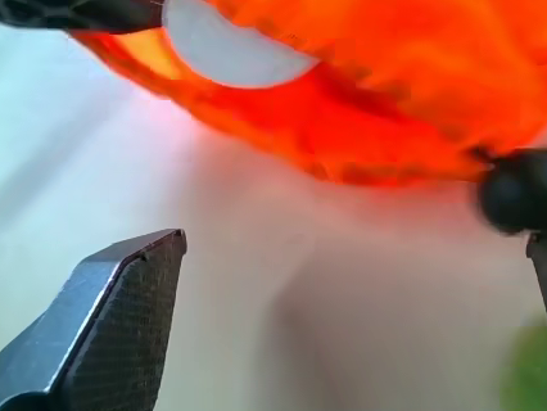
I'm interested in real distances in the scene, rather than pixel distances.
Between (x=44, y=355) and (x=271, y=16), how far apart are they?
6.4cm

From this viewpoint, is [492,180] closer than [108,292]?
No

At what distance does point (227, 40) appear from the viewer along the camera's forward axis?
0.102 m

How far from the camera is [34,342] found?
2.53 inches

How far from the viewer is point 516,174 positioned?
92 millimetres

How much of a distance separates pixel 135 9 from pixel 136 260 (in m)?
0.064

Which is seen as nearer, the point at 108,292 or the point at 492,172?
the point at 108,292

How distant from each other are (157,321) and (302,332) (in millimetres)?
39

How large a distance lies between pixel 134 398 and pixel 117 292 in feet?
0.057

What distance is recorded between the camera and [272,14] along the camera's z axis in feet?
0.295

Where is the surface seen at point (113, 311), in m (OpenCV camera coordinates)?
(-0.021, 0.014, 0.069)

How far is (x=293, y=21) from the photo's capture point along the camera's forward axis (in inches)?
3.53

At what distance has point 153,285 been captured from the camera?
8.5 centimetres

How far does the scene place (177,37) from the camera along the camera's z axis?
0.346 ft

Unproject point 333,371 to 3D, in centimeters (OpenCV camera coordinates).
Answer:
(1.3, 3.6, 10.7)

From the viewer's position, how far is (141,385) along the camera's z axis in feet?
0.257

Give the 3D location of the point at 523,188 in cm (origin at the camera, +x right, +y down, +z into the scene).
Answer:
(4.6, -0.3, 9.0)

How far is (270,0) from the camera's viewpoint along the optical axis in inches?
3.46

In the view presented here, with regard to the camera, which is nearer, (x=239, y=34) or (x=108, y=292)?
(x=108, y=292)
